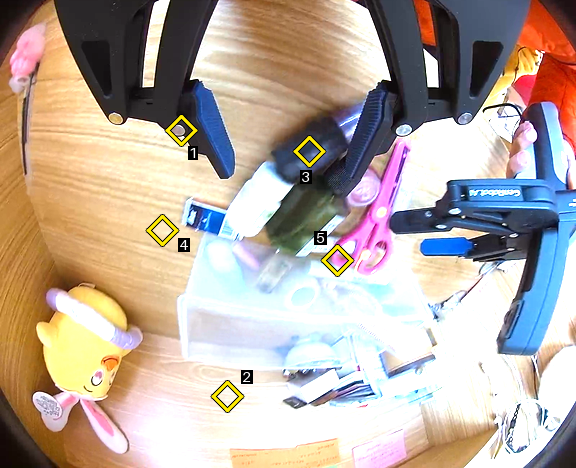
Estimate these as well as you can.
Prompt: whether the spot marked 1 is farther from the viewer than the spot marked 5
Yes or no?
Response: no

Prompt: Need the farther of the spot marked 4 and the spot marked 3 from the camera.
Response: the spot marked 4

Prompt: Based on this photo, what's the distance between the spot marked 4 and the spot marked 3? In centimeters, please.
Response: roughly 15 centimeters

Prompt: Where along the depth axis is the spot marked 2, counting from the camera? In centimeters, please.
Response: roughly 30 centimeters

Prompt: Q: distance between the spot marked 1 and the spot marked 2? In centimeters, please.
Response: roughly 41 centimeters

